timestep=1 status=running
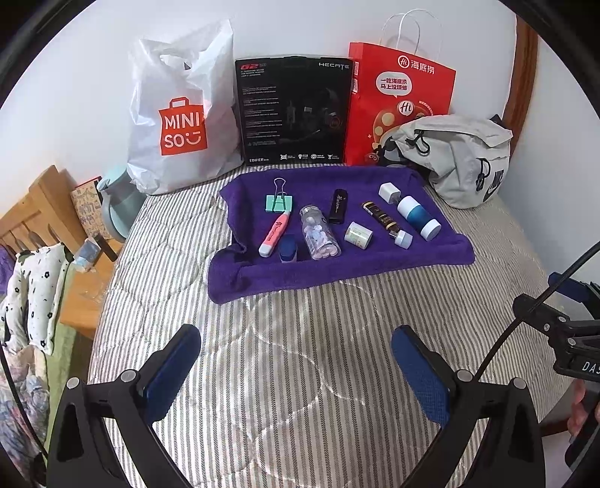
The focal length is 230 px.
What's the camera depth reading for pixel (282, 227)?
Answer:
Around 0.329m.
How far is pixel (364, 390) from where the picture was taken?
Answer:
Around 0.209m.
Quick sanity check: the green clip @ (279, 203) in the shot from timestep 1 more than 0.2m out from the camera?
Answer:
Yes.
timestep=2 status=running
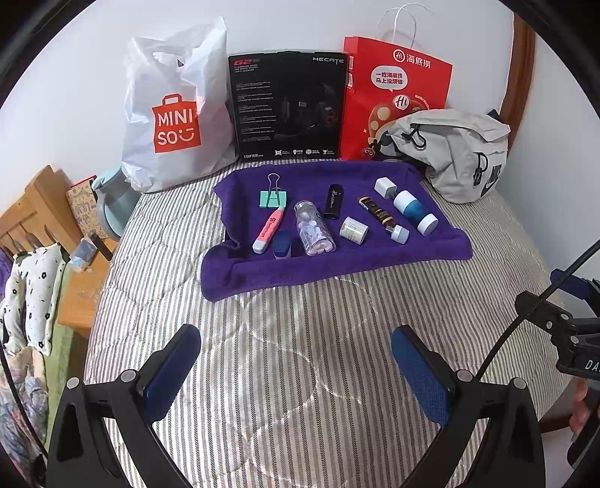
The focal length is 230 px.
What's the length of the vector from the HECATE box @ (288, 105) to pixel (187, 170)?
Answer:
Around 0.227m.
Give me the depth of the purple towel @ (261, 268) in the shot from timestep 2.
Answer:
Around 0.258m.
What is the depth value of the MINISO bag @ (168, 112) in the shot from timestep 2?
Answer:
Around 0.278m.
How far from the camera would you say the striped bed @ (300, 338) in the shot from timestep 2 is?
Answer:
Around 0.243m.
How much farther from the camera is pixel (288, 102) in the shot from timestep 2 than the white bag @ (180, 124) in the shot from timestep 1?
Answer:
0.055m.
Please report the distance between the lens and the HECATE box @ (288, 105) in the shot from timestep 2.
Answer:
Around 0.360m.
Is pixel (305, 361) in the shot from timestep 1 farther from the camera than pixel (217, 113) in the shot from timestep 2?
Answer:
No.
